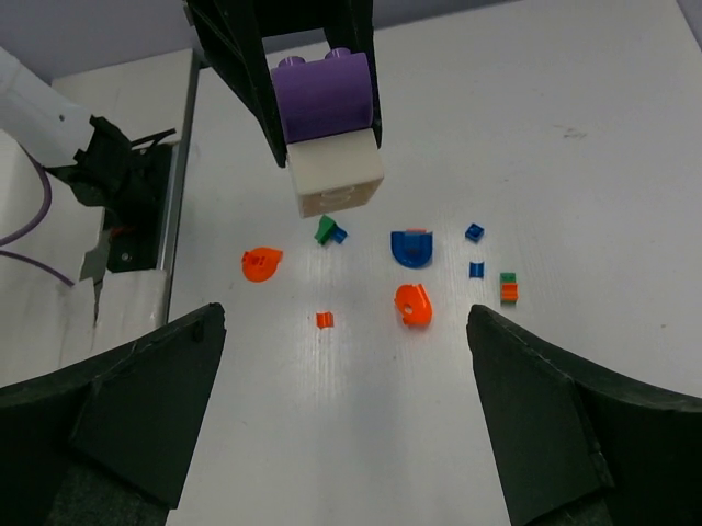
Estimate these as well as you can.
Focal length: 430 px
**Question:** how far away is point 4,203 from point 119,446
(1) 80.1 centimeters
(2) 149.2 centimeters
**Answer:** (1) 80.1 centimeters

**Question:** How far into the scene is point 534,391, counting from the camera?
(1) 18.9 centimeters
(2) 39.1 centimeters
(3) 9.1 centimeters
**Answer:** (3) 9.1 centimeters

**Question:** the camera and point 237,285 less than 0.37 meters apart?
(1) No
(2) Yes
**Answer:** (1) No

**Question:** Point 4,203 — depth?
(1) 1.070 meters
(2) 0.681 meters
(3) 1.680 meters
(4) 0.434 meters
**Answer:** (2) 0.681 meters

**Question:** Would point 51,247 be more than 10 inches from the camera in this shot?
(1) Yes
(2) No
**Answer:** (1) Yes

